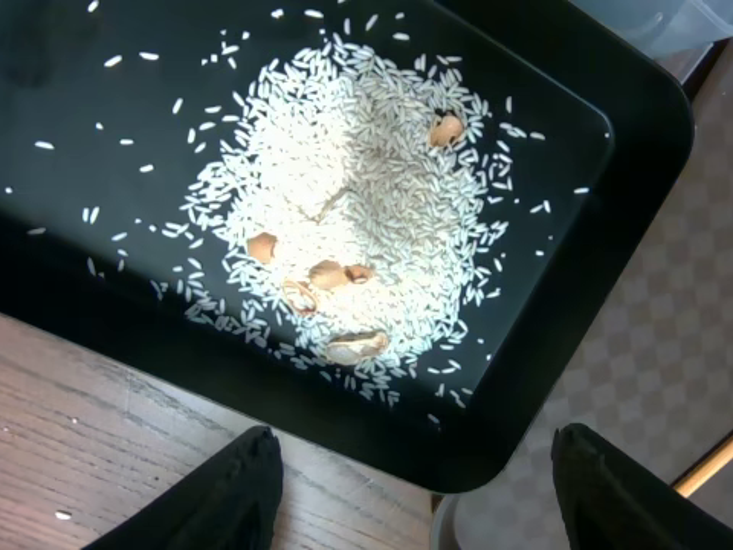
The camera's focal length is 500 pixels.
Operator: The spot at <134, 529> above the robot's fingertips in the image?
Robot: No.
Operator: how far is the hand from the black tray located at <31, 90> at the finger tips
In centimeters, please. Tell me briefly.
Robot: It measures 20.2 cm.
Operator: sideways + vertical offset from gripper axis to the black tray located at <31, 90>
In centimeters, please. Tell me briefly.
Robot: You'd move 14.6 cm to the left and 5.3 cm up.
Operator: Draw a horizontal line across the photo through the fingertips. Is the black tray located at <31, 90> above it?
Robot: Yes.
